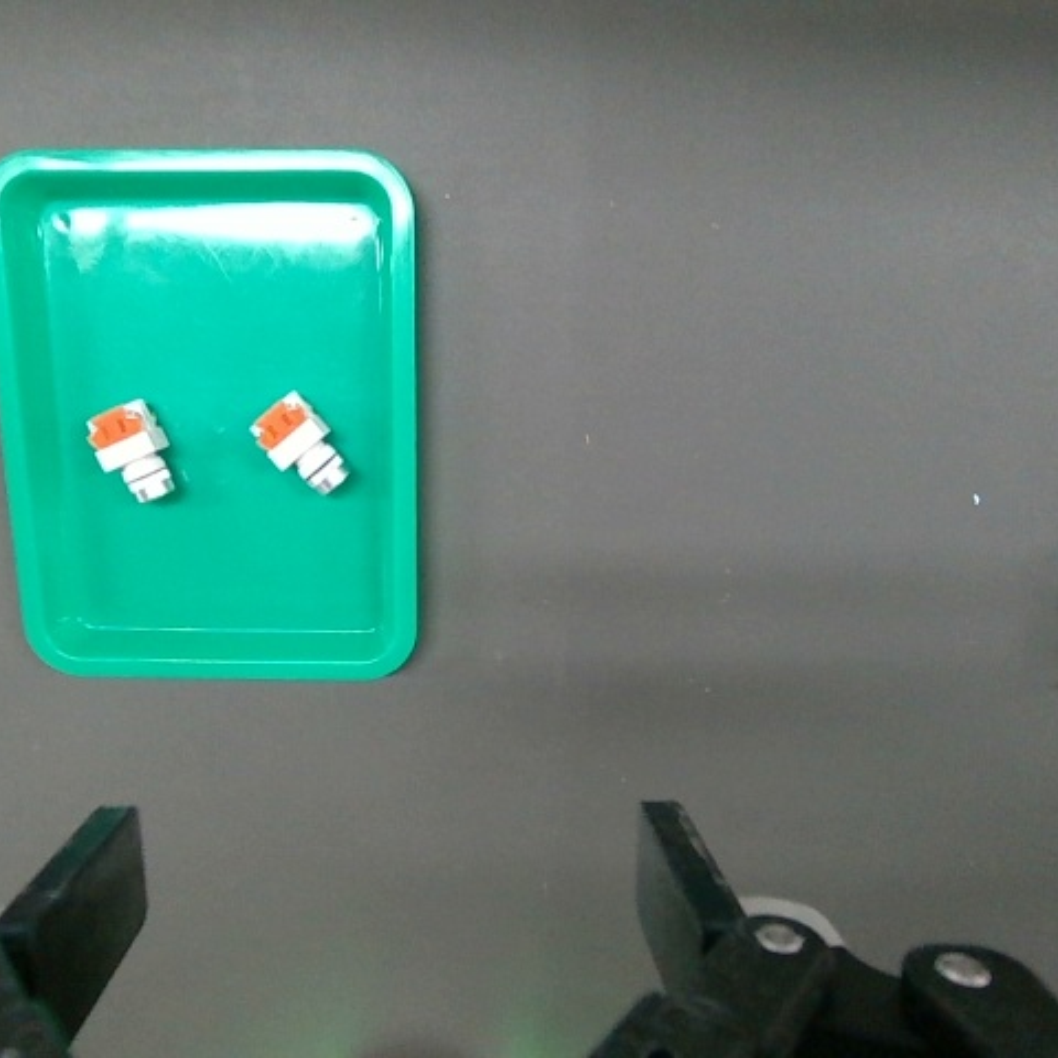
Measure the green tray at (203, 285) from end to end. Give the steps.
True span ≈ 33.1 cm
Opposite edges: (198, 150), (198, 675)
Span in the image = 675 - 150 = 525 px
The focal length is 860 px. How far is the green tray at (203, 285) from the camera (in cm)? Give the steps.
Distance from the camera = focal length × true span / span in the image = 860 × 33.1 / 525 = 54.2 cm
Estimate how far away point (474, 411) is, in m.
0.56
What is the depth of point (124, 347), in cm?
55.4
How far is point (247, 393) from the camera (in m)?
0.56
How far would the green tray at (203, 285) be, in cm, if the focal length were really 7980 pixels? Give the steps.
Distance from the camera = focal length × true span / span in the image = 7980 × 33.1 / 525 = 503.1 cm
